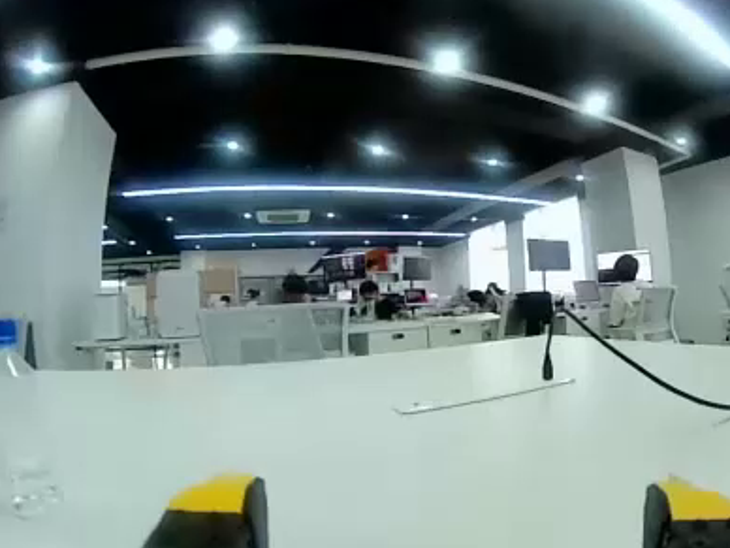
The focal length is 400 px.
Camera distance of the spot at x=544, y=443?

0.332 metres or so.

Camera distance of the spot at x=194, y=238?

5.603 metres or so.

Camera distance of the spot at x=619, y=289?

2.844 metres or so.

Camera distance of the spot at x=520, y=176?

5.425 metres or so.

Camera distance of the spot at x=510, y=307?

2.582 metres or so.

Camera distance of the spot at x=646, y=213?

3.640 metres or so.

